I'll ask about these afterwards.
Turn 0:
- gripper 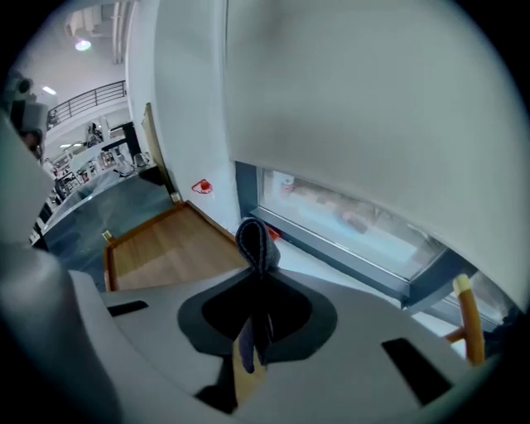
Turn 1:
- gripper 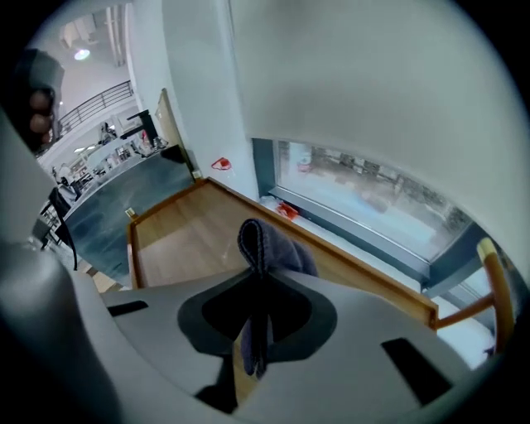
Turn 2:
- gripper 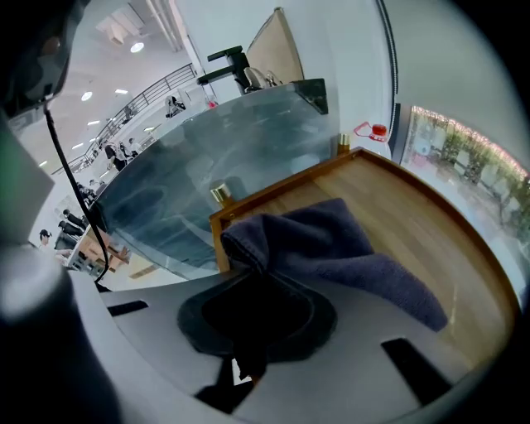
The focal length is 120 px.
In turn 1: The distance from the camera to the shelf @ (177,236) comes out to nine inches.
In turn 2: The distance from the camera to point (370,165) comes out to seven inches.
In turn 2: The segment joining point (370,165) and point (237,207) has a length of nine inches.
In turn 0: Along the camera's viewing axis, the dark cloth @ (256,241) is four inches out.
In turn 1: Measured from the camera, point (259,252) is four inches away.
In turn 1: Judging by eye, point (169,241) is nine inches from the camera.
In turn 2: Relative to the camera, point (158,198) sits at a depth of seven inches.
